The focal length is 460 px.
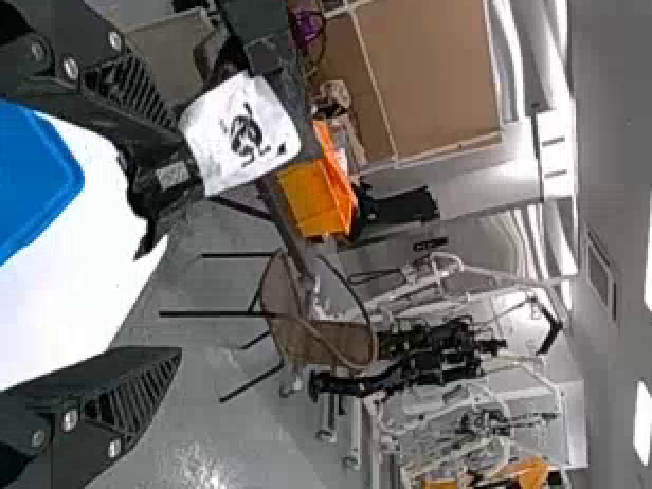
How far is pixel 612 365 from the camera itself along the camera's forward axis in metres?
4.956

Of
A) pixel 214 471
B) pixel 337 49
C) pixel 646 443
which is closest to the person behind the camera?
pixel 214 471

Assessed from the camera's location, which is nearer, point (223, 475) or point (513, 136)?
point (223, 475)

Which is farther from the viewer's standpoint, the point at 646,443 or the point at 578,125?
the point at 646,443

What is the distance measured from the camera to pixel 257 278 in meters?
2.878

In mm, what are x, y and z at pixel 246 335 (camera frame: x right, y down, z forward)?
(-441, 508, 2574)

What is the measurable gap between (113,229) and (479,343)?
8.731 feet

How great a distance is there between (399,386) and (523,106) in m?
2.837

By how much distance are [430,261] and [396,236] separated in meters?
1.202

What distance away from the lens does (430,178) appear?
524.4cm

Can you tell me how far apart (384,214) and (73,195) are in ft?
15.811

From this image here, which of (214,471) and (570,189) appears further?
(570,189)

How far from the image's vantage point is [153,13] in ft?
7.847

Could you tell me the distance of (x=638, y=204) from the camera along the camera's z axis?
3583 mm

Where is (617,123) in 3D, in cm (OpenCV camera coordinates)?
(230.9, -95.8, 355.9)

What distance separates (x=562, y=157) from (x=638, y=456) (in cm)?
347.0

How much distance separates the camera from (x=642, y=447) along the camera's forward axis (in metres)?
4.785

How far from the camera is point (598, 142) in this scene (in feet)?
12.905

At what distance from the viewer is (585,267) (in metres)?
4.941

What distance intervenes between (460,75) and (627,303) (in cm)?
273.6

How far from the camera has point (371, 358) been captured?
2.038m

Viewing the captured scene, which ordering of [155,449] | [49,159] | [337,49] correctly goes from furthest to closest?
[337,49]
[155,449]
[49,159]

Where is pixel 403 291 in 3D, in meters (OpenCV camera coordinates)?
(0.599, 0.361, 3.556)
